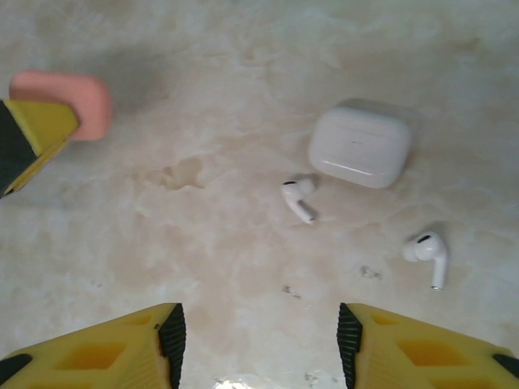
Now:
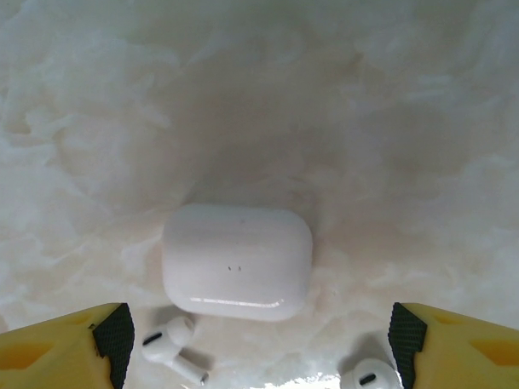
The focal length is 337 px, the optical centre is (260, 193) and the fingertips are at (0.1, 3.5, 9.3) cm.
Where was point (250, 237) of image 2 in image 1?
[371, 128]
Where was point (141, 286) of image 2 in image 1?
[289, 158]
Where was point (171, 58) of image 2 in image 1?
[352, 27]
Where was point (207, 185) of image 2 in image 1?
[351, 104]
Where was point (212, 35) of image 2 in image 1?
[382, 16]
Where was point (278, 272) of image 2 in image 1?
[383, 153]
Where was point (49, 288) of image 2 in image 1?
[233, 149]
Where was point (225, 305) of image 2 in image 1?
[343, 168]
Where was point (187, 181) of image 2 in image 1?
[339, 101]
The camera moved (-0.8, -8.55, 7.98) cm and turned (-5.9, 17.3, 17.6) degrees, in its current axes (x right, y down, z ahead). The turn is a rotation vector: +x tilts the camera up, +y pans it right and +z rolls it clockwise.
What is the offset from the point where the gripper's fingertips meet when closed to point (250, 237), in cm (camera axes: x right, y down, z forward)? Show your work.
In image 1: (371, 128)
Lens distortion: small
With the camera's turn undone = (371, 128) rotated by (5.9, -17.3, -17.6) degrees = (239, 80)
Shift in y = 80 - 237 = -157 px
Pixels from centre = 80 - 193 = -113 px
Depth = (focal length · move down - pixels from centre · move ahead) / shift = (337 · (-8.55) - (-113) · 7.98) / (-157) = (-2881.35 - (-901.74)) / (-157) = -1979.61 / (-157) = 12.6 cm
Right of the camera = (x - centre x) · depth / focal length = (250 - 260) · 12.6 / 337 = -0.4 cm
Down from the camera = (y - centre y) · depth / focal length = (237 - 193) · 12.6 / 337 = 1.6 cm
Offset = (right, down, depth) - fingertips = (-0.4, 1.6, 12.6) - (0.1, 3.5, 9.3) = (-0.5, -1.9, 3.3) cm
Between the fingers? no
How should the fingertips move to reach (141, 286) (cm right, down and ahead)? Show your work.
In image 1: (289, 158)
Lens distortion: small
With the camera's turn undone = (289, 158) rotated by (5.9, -17.3, -17.6) degrees = (169, 130)
Shift in y = 130 - 286 = -156 px
Pixels from centre = 130 - 193 = -63 px
Depth = (focal length · move down - pixels from centre · move ahead) / shift = (337 · (-8.55) - (-63) · 7.98) / (-156) = (-2881.35 - (-502.74)) / (-156) = -2378.61 / (-156) = 15.2 cm
Right of the camera = (x - centre x) · depth / focal length = (141 - 260) · 15.2 / 337 = -5.4 cm
Down from the camera = (y - centre y) · depth / focal length = (286 - 193) · 15.2 / 337 = 4.2 cm
Offset = (right, down, depth) - fingertips = (-5.4, 4.2, 15.2) - (0.1, 3.5, 9.3) = (-5.5, 0.7, 5.9) cm
Between the fingers? no
